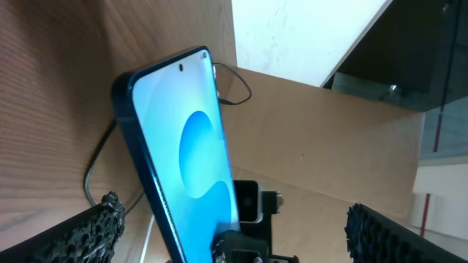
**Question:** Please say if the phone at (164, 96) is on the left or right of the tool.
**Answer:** left

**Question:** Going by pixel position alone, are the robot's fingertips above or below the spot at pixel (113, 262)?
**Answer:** above

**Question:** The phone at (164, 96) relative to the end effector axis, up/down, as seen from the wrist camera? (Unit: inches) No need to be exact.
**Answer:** 2 inches up

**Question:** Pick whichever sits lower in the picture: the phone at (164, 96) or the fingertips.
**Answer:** the fingertips

